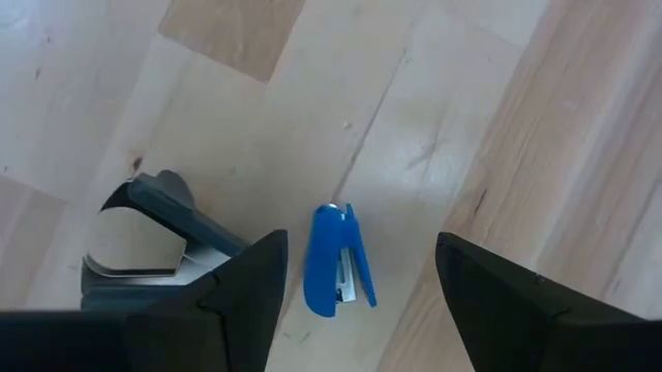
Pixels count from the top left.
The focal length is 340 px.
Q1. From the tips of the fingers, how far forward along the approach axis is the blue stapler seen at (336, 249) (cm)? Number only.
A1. 0.8

